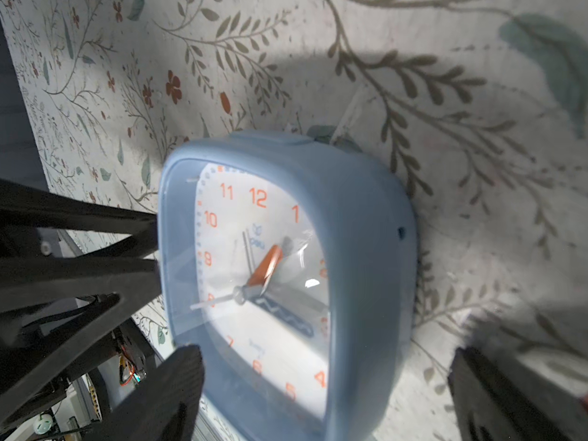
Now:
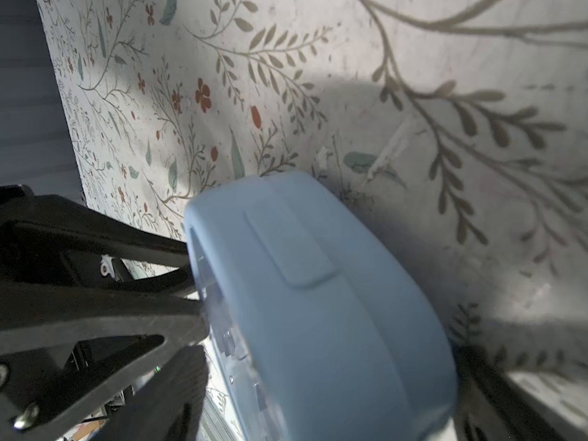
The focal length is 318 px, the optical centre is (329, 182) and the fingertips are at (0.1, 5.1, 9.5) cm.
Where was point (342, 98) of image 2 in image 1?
[302, 75]
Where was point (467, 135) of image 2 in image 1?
[410, 98]
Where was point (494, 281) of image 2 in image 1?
[440, 228]
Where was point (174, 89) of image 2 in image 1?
[144, 84]
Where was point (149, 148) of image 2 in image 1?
[120, 147]
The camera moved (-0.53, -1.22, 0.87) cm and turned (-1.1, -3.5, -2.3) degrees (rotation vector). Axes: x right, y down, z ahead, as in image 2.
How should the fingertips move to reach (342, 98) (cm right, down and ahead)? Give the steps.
Same point in image 1: (302, 75)
Lens distortion: small
Corrected for the turn = (302, 75) rotated by (1.1, 3.5, 2.3) degrees = (326, 68)
Disparity in y = 68 − 98 = -30 px
Pixels from centre = 68 − 182 = -114 px
Depth = (focal length × move down − pixels from centre × move ahead) ÷ disparity = (318 × (-1.22) − (-114) × 0.87) ÷ (-30) = (-387.96 − (-99.18)) ÷ (-30) = -288.78 ÷ (-30) = 9.6 cm
Right of the camera = (x − centre x) × depth ÷ focal length = (342 − 329) × 9.6 ÷ 318 = 0.4 cm
Down from the camera = (y − centre y) × depth ÷ focal length = (98 − 182) × 9.6 ÷ 318 = -2.5 cm
Offset = (right, down, depth) − fingertips = (0.4, -2.5, 9.6) − (0.1, 5.1, 9.5) = (0.3, -7.6, 0.1) cm
Between the fingers? no
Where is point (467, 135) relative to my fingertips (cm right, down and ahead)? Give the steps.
Same point in image 1: (410, 98)
Lens distortion: small
Corrected for the turn = (410, 98) rotated by (1.1, 3.5, 2.3) degrees = (435, 94)
Disparity in y = 94 − 135 = -41 px
Pixels from centre = 94 − 182 = -88 px
Depth = (focal length × move down − pixels from centre × move ahead) ÷ disparity = (318 × (-1.22) − (-88) × 0.87) ÷ (-41) = (-387.96 − (-76.56)) ÷ (-41) = -311.4 ÷ (-41) = 7.6 cm
Right of the camera = (x − centre x) × depth ÷ focal length = (467 − 329) × 7.6 ÷ 318 = 3.3 cm
Down from the camera = (y − centre y) × depth ÷ focal length = (135 − 182) × 7.6 ÷ 318 = -1.1 cm
Offset = (right, down, depth) − fingertips = (3.3, -1.1, 7.6) − (0.1, 5.1, 9.5) = (3.2, -6.2, -1.9) cm
Between the fingers? no
